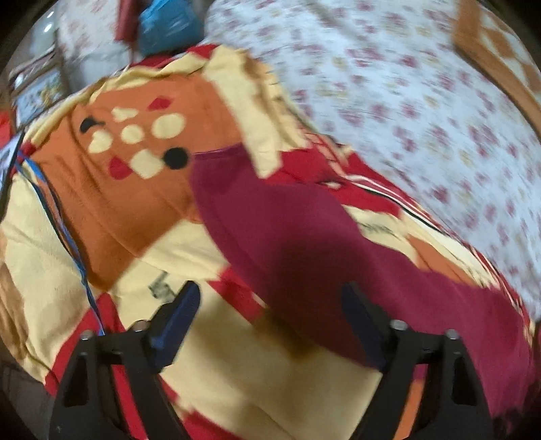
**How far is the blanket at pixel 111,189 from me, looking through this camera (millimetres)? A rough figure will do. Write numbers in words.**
One hundred forty-six millimetres.

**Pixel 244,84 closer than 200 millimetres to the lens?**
Nope.

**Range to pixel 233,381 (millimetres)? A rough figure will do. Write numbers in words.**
One hundred eleven millimetres.

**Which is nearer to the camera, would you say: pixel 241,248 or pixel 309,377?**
Pixel 309,377.

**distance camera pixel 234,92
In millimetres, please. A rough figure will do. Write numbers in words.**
Two hundred forty-three millimetres.

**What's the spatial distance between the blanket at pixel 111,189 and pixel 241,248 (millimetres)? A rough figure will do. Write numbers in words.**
One hundred thirty-four millimetres.

